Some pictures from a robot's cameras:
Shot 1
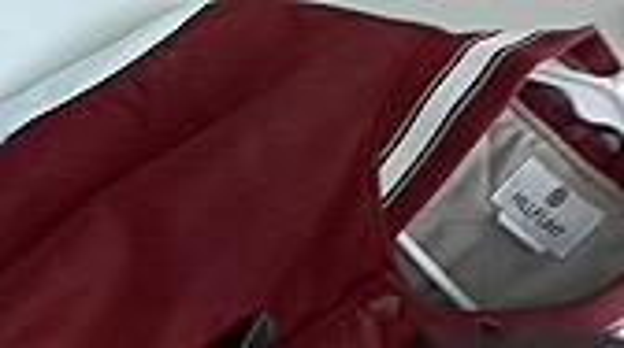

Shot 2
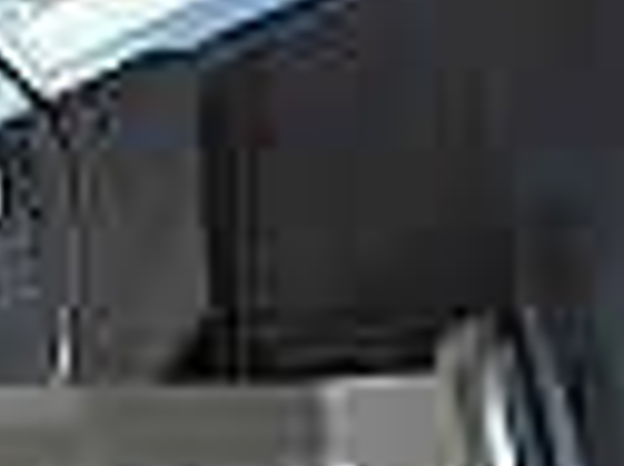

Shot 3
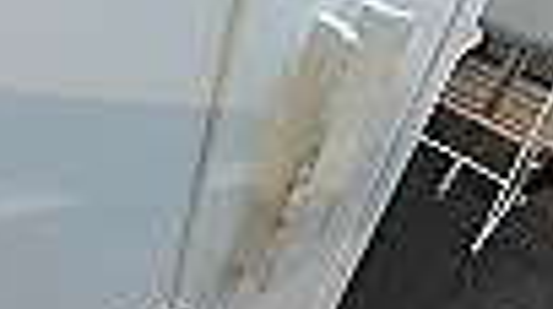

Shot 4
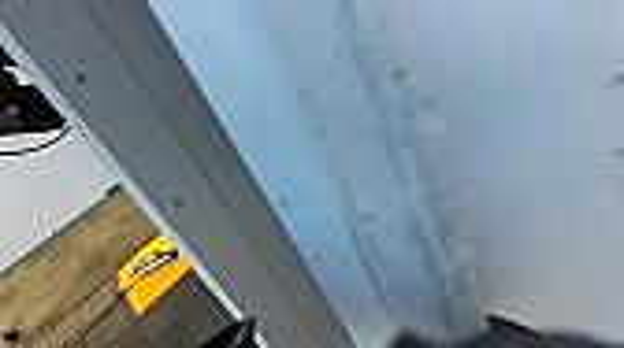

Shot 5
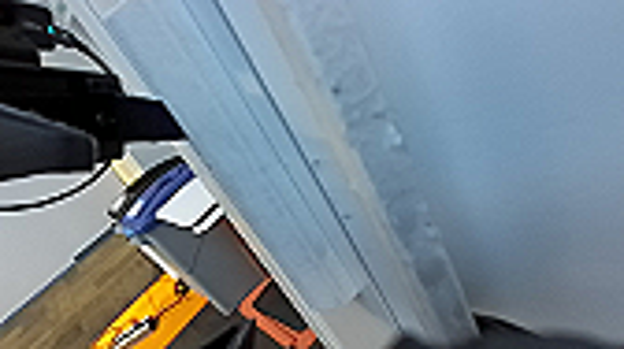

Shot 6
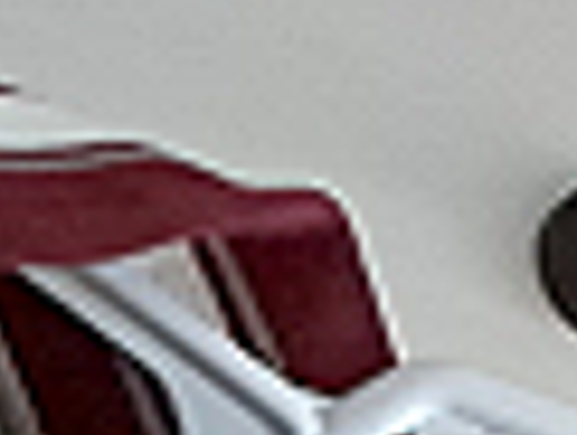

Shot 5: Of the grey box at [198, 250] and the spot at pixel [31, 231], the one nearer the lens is the grey box at [198, 250].
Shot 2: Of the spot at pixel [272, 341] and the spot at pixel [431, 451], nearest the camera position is the spot at pixel [431, 451].
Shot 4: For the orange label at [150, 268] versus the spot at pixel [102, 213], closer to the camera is the orange label at [150, 268].
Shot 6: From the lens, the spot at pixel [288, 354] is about 0.133 m away.
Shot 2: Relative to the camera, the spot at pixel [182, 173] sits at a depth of 0.565 m.
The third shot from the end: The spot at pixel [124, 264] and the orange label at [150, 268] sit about 0.313 m from each other.
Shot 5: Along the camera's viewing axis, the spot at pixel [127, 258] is 2.499 m out.
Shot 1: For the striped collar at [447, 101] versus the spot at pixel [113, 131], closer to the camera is the striped collar at [447, 101].
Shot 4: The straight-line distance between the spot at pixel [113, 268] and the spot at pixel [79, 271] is 0.350 m.
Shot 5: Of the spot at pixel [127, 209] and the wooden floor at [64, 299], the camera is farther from the wooden floor at [64, 299].
